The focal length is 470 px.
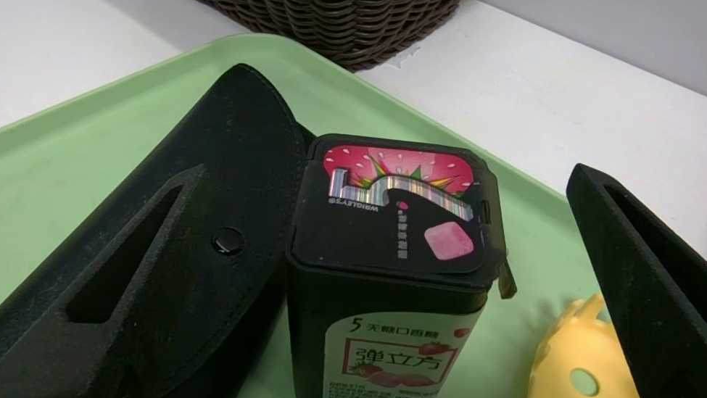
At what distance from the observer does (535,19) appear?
340 millimetres

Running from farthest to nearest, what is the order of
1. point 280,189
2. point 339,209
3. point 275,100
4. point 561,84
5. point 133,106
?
point 561,84, point 133,106, point 275,100, point 280,189, point 339,209

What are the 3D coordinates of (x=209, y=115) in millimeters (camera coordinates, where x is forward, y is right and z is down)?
(178, -55, -32)

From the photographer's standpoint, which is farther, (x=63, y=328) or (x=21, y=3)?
(x=21, y=3)

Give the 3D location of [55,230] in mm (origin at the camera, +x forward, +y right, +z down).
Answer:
(186, -120, 13)

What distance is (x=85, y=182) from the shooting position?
0.204m

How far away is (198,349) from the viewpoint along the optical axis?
124mm

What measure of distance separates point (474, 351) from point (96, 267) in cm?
12.5

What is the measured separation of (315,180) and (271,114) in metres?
0.092

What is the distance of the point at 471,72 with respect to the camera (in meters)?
0.291

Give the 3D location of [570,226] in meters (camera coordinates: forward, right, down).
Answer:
(0.200, 0.092, 0.012)

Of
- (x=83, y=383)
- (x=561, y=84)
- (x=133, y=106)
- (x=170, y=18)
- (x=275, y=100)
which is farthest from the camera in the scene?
(x=170, y=18)

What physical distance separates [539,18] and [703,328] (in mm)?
314

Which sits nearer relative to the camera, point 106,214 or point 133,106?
point 106,214

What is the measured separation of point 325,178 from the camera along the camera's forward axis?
10.2cm

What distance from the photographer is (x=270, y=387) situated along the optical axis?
0.493 feet

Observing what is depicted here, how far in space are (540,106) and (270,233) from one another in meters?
0.188

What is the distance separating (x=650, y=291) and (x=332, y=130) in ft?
0.578

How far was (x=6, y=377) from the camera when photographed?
6.2 centimetres

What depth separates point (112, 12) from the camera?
0.314m

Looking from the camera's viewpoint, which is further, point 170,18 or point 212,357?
point 170,18

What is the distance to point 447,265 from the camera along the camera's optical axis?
3.52 inches

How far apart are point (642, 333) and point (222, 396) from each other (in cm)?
10.6
